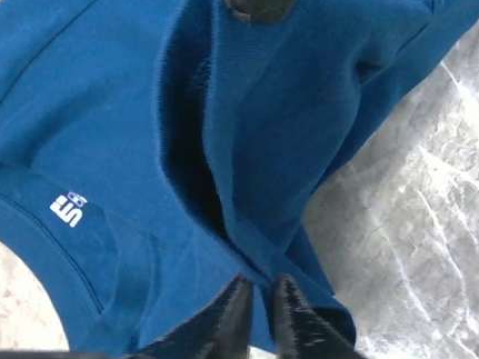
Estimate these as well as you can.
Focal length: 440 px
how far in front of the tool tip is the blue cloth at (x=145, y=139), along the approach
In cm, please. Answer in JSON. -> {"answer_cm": 13.5}
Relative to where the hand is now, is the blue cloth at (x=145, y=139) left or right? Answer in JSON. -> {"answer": "left"}
